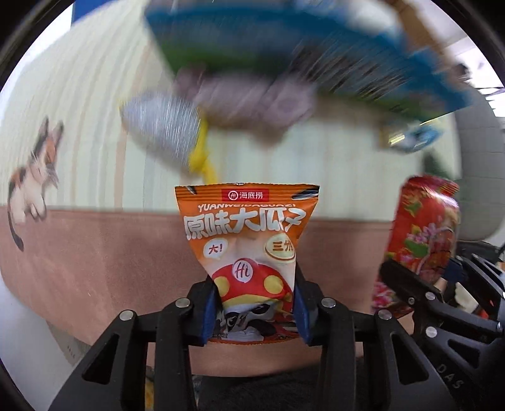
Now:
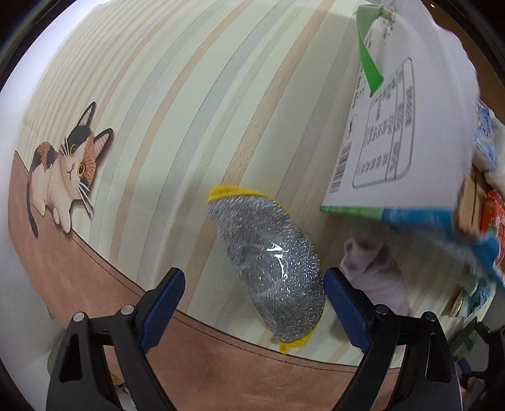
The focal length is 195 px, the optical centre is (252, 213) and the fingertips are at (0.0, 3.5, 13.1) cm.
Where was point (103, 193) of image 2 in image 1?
[62, 161]
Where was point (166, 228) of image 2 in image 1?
[100, 151]
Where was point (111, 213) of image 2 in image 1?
[68, 170]
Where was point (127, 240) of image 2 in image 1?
[77, 181]
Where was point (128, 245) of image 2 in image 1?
[78, 184]
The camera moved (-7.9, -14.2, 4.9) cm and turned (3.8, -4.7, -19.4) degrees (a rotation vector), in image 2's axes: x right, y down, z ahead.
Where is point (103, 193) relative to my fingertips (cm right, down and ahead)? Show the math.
Same point in image 1: (62, 161)
Lens distortion: too large to triangulate
Depth ≈ 17.2 cm
Right of the camera ≈ -16.8 cm
Down from the camera ≈ -2.2 cm
From the fingertips = (right, down, depth) - fingertips = (-16.8, -2.2, 17.2) - (0.0, 3.5, 13.1) = (-16.8, -5.7, 4.1) cm
Would the fingertips close on that exact spot? no
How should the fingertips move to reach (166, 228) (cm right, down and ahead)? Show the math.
Same point in image 1: (100, 151)
Lens distortion: too large to triangulate
Depth ≈ 16.8 cm
Right of the camera ≈ -8.0 cm
Down from the camera ≈ 1.4 cm
From the fingertips = (right, down, depth) - fingertips = (-8.0, 1.4, 16.8) - (0.0, 3.5, 13.1) = (-8.0, -2.1, 3.7) cm
Would the fingertips close on that exact spot? no
